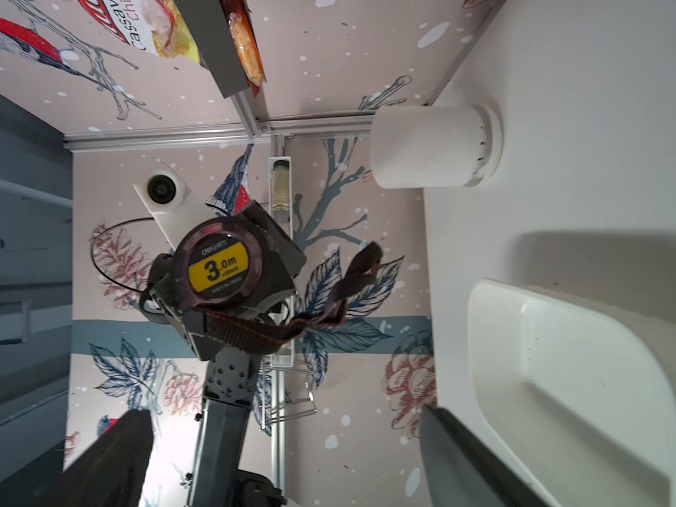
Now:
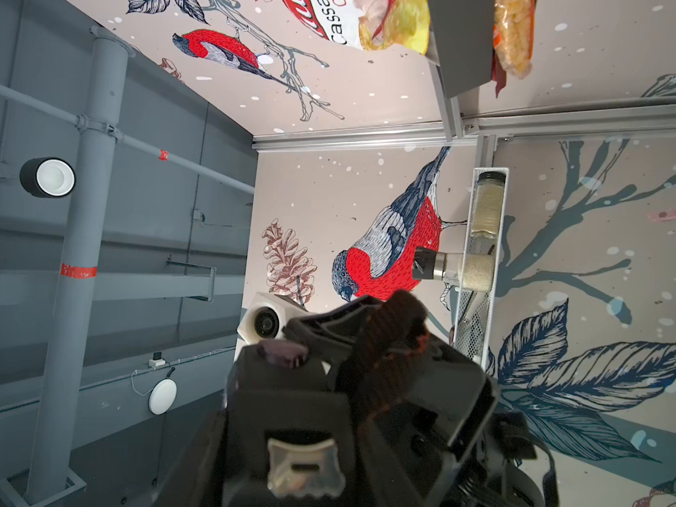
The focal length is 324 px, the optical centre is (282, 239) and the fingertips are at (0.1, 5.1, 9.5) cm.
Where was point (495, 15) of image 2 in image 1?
[235, 44]
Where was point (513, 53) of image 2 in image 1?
[251, 69]
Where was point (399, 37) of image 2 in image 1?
[180, 50]
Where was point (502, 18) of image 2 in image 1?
[239, 47]
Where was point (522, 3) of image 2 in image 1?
[245, 39]
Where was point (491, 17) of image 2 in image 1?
[233, 45]
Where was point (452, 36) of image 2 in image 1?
[212, 53]
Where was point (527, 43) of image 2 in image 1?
[257, 63]
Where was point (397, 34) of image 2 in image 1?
[178, 48]
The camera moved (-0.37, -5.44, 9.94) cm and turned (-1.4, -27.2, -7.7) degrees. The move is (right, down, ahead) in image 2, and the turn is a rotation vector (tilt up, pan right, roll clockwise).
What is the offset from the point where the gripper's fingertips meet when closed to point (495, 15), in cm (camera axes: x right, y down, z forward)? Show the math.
In image 1: (235, 44)
Lens distortion: small
With the camera's turn undone = (235, 44) rotated by (1.4, 27.2, 7.7) degrees = (424, 25)
Parallax in x = 424 - 495 = -71 px
Pixels from centre = 424 - 282 = 142 px
Depth = (focal length × move right - pixels from centre × move ahead) / parallax = (324 × (-0.37) - 142 × 9.94) / (-71) = (-119.88 - 1411.48) / (-71) = -1531.36 / (-71) = 21.6 cm
Right of the camera ≈ 14.3 cm
Down from the camera ≈ -14.0 cm
From the fingertips = (right, down, depth) - fingertips = (14.3, -14.0, 21.6) - (0.1, 5.1, 9.5) = (14.2, -19.1, 12.1) cm
If I closed now, would that point be between the fingertips? no
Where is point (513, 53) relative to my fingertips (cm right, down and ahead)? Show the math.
In image 1: (251, 69)
Lens distortion: small
With the camera's turn undone = (251, 69) rotated by (1.4, 27.2, 7.7) degrees = (439, 51)
Parallax in x = 439 - 513 = -74 px
Pixels from centre = 439 - 282 = 157 px
Depth = (focal length × move right - pixels from centre × move ahead) / parallax = (324 × (-0.37) - 157 × 9.94) / (-74) = (-119.88 - 1560.58) / (-74) = -1680.46 / (-74) = 22.7 cm
Right of the camera ≈ 16.3 cm
Down from the camera ≈ -12.2 cm
From the fingertips = (right, down, depth) - fingertips = (16.3, -12.2, 22.7) - (0.1, 5.1, 9.5) = (16.2, -17.3, 13.2) cm
If I closed now, would that point be between the fingertips? no
